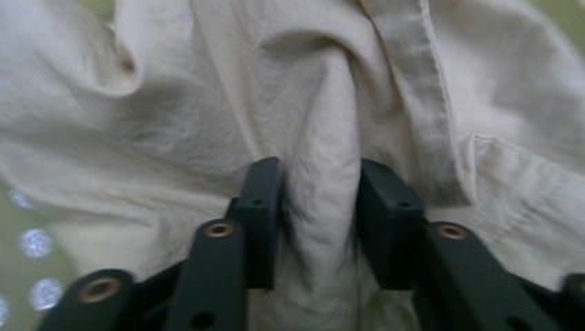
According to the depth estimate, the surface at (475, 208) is 9.6 centimeters from the camera.
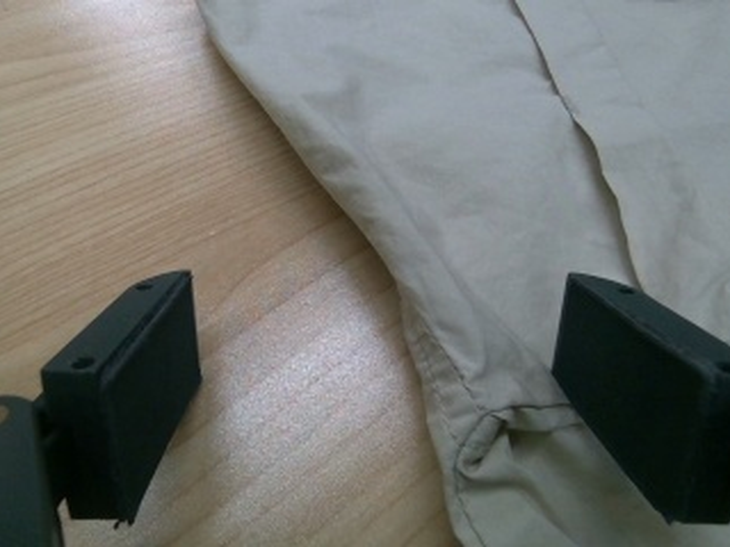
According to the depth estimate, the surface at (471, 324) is 9.4 centimeters from the camera.
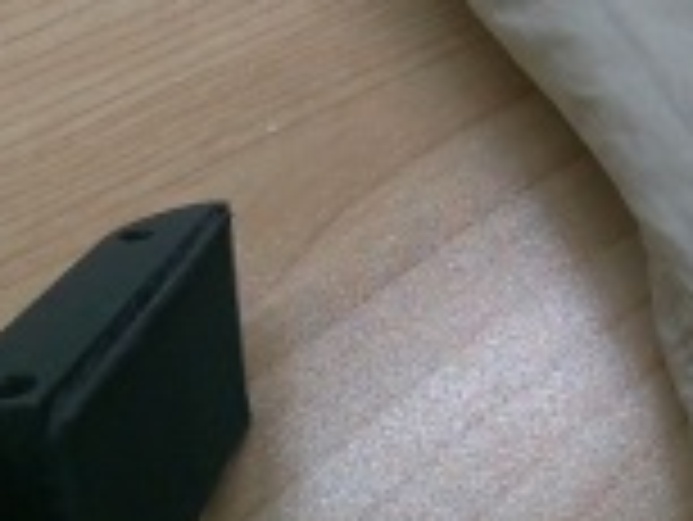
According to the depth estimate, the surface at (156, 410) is 7.8 centimeters from the camera.
